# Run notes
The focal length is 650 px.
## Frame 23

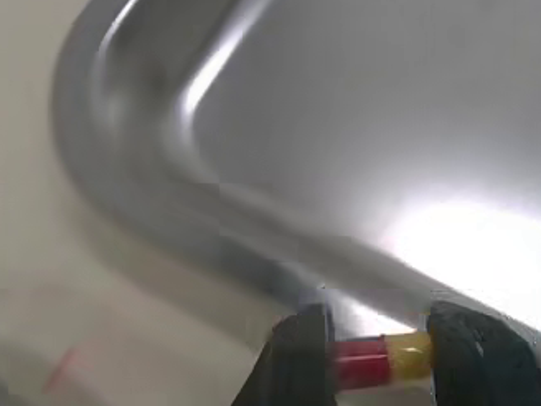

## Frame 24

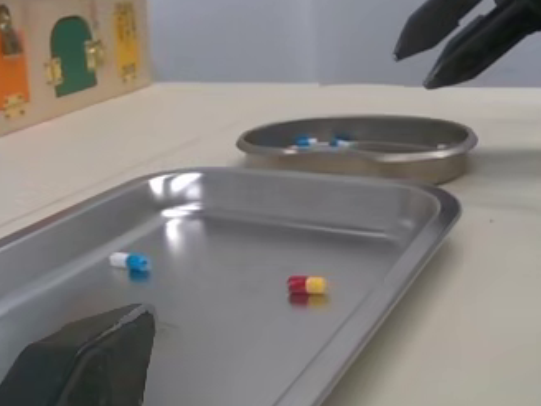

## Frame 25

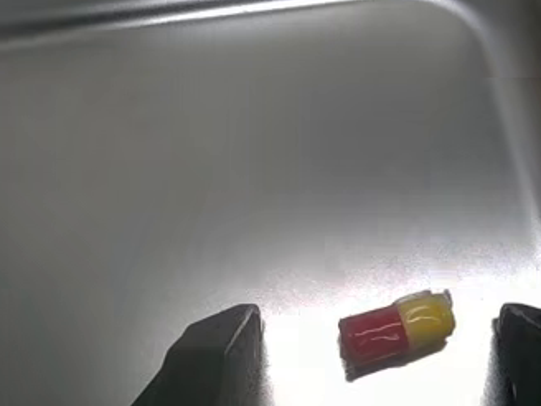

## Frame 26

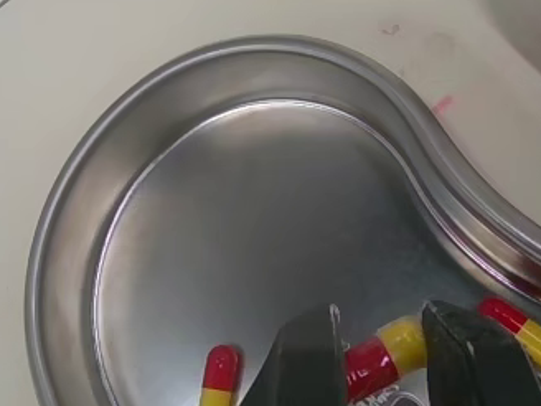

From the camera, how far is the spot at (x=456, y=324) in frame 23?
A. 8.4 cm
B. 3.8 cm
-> A
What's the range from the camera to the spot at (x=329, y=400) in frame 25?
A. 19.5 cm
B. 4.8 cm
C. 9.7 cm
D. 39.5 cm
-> C
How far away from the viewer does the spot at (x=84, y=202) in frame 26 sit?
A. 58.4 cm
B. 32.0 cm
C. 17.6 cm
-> C
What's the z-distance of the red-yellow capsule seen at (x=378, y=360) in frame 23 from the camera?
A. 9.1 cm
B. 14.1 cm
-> A
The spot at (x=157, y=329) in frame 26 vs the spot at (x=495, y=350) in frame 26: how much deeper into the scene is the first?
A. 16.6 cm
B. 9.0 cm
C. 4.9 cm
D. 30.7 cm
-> B
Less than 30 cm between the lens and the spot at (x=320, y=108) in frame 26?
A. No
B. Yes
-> B
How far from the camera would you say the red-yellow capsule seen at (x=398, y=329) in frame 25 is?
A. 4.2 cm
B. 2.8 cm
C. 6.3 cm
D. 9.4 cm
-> D
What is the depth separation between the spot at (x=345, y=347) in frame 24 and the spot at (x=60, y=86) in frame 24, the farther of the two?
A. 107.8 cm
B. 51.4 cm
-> B
